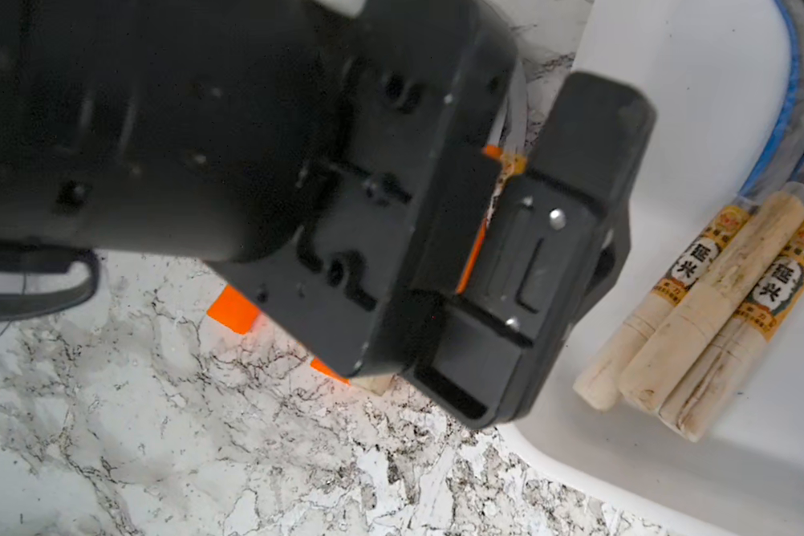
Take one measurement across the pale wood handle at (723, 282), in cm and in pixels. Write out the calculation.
True size ≈ 13.2 cm
Opposite edges: (630, 403), (793, 194)
Size in pixels = √((793 − 630)² + (403 − 194)²) = 265 px
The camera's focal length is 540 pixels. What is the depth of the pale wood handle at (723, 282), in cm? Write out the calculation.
Depth = focal length × true size / size in pixels = 540 × 13.2 / 265 = 26.9 cm
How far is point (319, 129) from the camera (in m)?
0.100
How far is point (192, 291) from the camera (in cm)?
40.2
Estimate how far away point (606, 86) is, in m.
0.096
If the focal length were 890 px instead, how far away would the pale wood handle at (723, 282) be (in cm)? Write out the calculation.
Depth = focal length × true size / size in pixels = 890 × 13.2 / 265 = 44.3 cm
